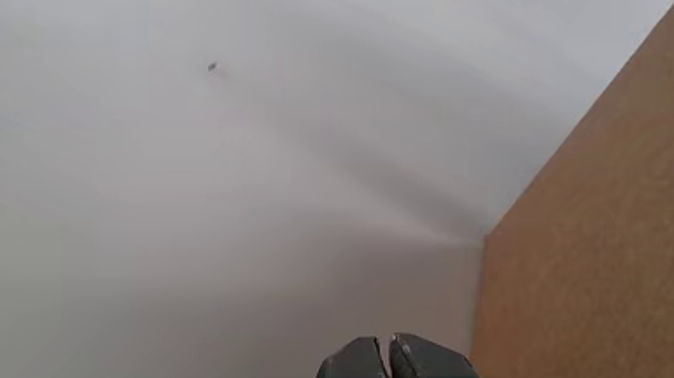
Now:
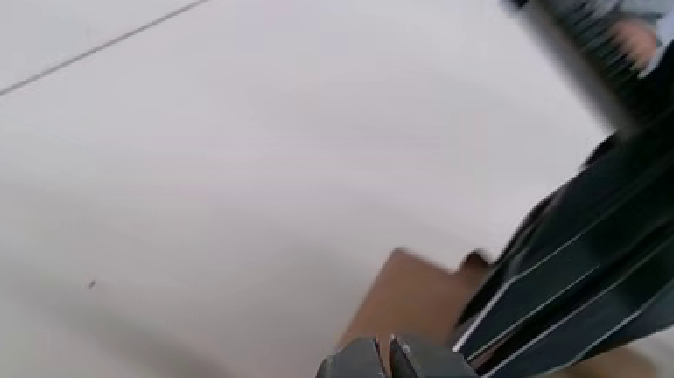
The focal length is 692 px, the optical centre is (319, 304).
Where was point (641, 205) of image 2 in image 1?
moved
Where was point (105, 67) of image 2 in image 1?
out of view
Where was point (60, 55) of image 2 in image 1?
out of view
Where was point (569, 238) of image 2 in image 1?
moved
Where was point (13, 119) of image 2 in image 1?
out of view
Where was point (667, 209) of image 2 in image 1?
moved
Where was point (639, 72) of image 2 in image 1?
out of view
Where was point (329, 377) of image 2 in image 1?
on the gripper
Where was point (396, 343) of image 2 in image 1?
on the gripper
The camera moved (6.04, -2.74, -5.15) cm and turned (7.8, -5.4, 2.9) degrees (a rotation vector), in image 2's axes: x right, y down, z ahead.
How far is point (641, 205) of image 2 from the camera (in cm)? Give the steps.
Match in image 1: it moved, so can't triangulate
Estimated depth ≈ 11.6 cm
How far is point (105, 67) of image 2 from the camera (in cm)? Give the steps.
Match in image 1: out of view, so can't triangulate
Estimated depth ≈ 27.1 cm
